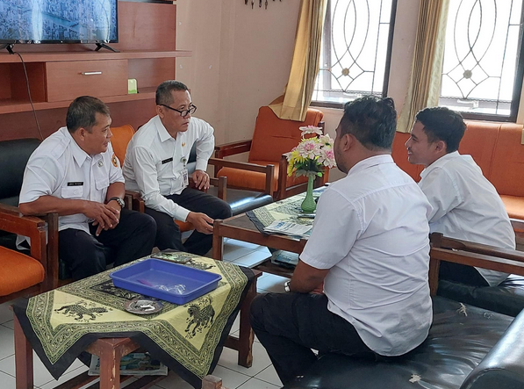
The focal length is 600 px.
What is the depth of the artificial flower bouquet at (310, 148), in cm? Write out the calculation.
Endpoints: (309, 125), (309, 176)
True size: about 29.4 cm
Size in pixels = 176 - 125 = 51 px
Depth = focal length * true size / size in pixels = 600 * 29.4 / 51 = 345.9 cm
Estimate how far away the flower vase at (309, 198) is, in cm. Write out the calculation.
Endpoints: (309, 175), (309, 213)
True size: about 21.8 cm
Size in pixels = 213 - 175 = 38 px
Depth = focal length * true size / size in pixels = 600 * 21.8 / 38 = 344.2 cm
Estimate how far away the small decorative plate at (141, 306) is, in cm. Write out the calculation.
Endpoints: (124, 306), (163, 306)
True size: about 13.6 cm
Size in pixels = 163 - 124 = 39 px
Depth = focal length * true size / size in pixels = 600 * 13.6 / 39 = 209.2 cm
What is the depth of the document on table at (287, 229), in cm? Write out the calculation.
Endpoints: (265, 227), (308, 233)
True size: about 22.1 cm
Size in pixels = sqrt((308 - 265)^2 + (233 - 227)^2) = 43 px
Depth = focal length * true size / size in pixels = 600 * 22.1 / 43 = 308.4 cm
